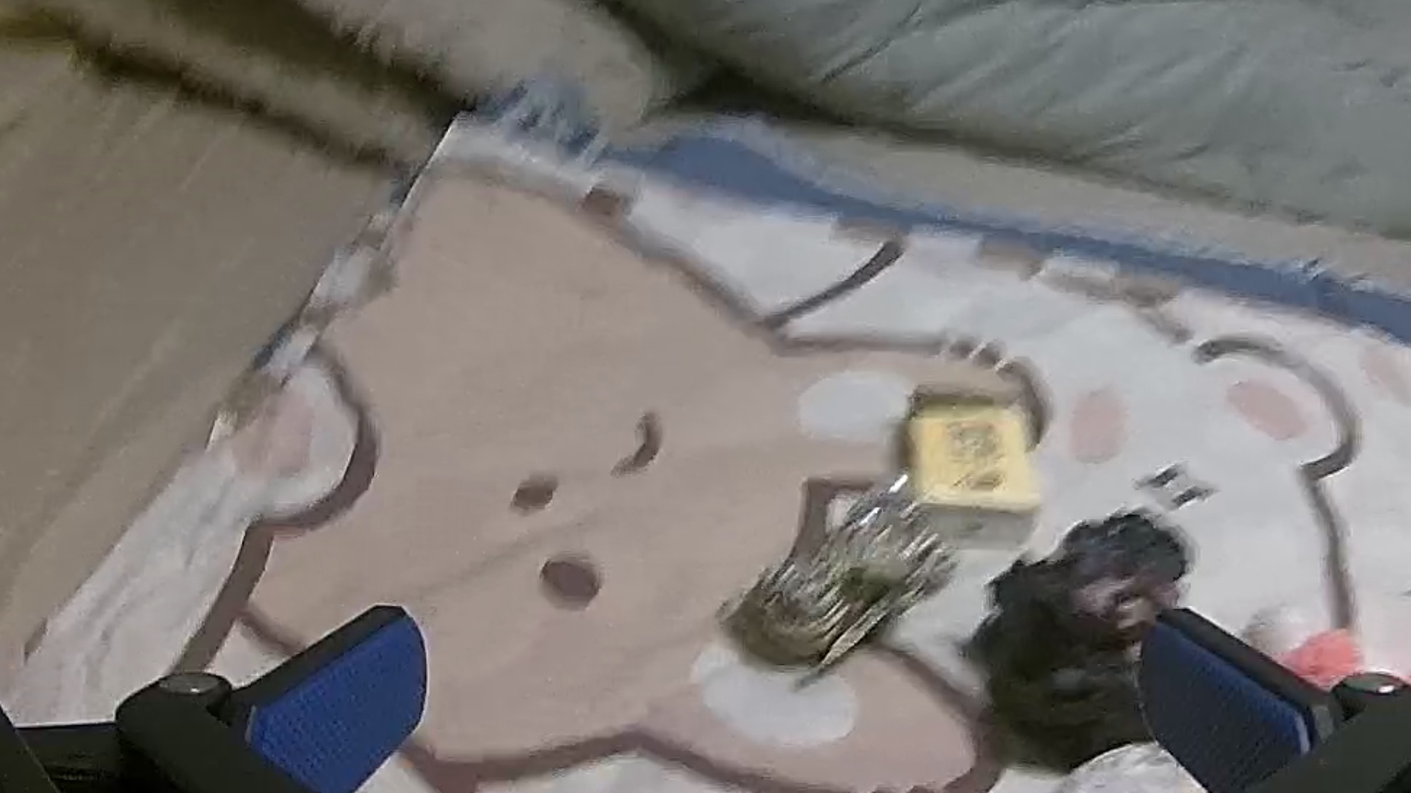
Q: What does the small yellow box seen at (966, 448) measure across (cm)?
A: 5.6
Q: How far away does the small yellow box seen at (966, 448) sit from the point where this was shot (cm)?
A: 46.6
